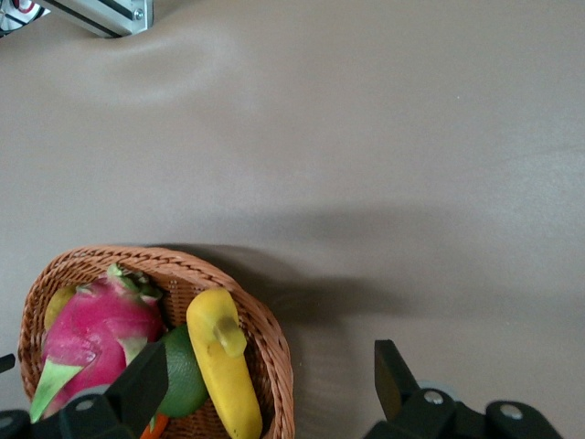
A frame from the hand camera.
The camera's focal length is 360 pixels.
Judging by eye, the point at x=311, y=21 is 32.3 centimeters from the camera.
The distance between the camera and the point at x=56, y=77 comes out to 46.1 centimeters.
Seen from the camera, the point at x=397, y=390 lies at a depth of 11.5 centimeters.
Relative to the camera, the point at x=408, y=138 sits at a depth of 29.5 centimeters.
Ranking the point at x=344, y=208 and the point at x=166, y=298 by depth, the farther comes out as the point at x=166, y=298.
